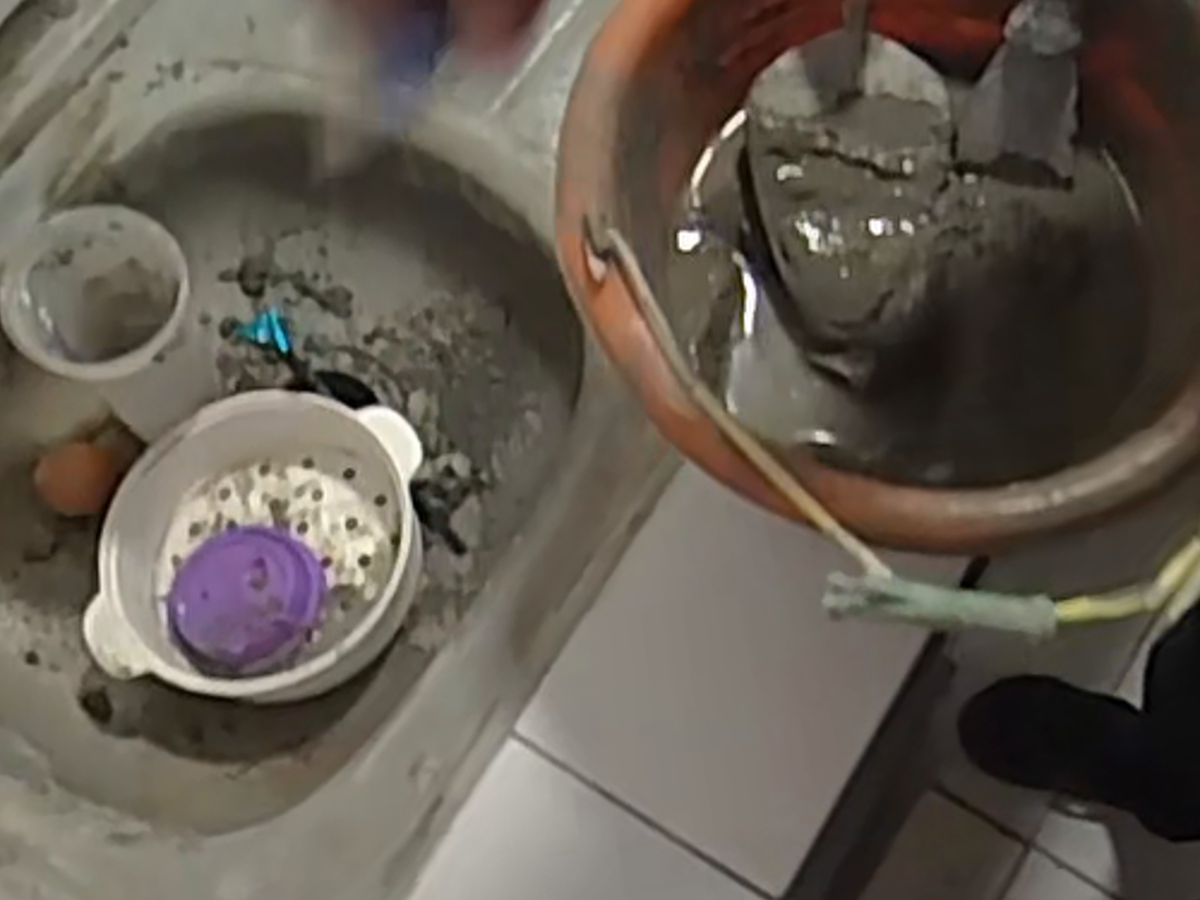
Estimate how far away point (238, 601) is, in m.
0.815
